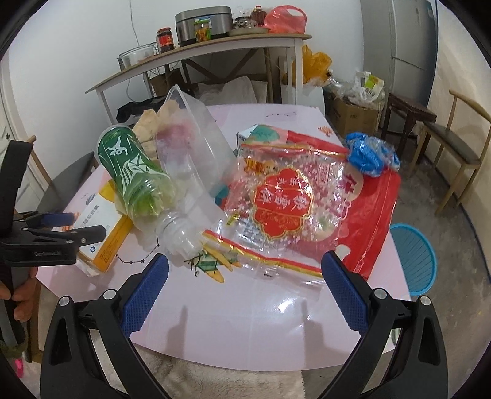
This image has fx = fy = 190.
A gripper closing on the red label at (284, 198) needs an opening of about 7 centimeters.
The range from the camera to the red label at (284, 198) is 20 centimeters.
